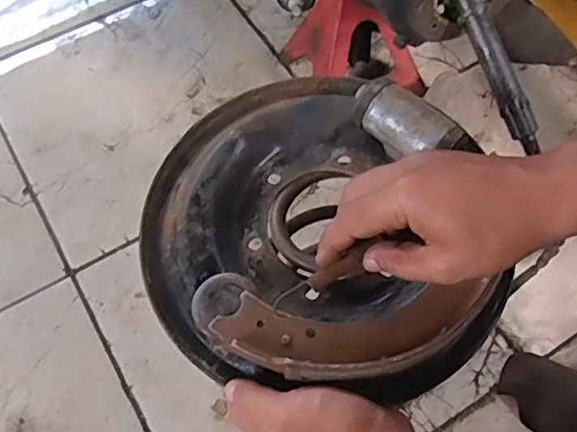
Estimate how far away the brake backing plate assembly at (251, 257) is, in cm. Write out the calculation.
Opposite edges: (140, 269), (512, 271)
Real size ~ 27.1 cm
Size in pixels = sqrt((512 - 140)**2 + (271 - 269)**2) = 372 px
Focal length ~ 600 px
Depth = focal length * real size / size in pixels = 600 * 27.1 / 372 = 43.7 cm
